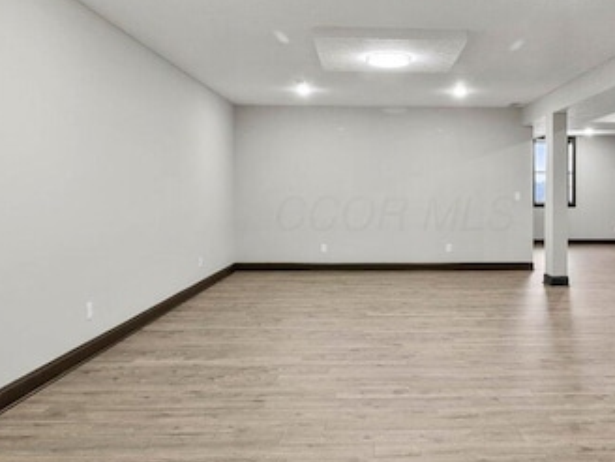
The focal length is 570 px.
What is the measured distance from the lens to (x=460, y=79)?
6.74m

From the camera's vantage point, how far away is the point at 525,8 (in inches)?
159

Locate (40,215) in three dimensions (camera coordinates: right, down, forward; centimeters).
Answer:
(-171, -11, 403)

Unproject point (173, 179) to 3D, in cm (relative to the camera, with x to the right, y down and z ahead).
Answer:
(-144, -58, 658)

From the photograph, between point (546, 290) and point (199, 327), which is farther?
point (546, 290)

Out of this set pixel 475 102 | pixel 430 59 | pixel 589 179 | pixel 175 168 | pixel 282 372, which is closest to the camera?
pixel 282 372

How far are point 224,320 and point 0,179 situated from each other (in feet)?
9.24

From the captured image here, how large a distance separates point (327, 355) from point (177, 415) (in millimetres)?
1417

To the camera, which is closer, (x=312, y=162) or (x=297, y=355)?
(x=297, y=355)

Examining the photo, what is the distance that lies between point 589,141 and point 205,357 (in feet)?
38.9

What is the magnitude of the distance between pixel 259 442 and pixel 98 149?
9.41 ft

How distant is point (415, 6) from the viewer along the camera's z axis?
4116mm

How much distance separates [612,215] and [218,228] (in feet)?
32.5

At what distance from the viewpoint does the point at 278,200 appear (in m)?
9.47

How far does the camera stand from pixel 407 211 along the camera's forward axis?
9288mm

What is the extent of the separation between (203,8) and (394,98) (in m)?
4.36

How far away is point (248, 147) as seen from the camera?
9424 mm

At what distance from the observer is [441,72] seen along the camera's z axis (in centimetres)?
621

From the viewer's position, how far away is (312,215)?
9436 millimetres

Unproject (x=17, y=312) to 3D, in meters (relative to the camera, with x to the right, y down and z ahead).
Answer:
(-1.74, 0.49, 3.80)

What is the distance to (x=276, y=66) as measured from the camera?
20.9 feet

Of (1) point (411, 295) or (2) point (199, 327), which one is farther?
(1) point (411, 295)

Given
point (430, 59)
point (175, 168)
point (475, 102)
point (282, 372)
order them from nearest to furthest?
point (282, 372)
point (430, 59)
point (175, 168)
point (475, 102)
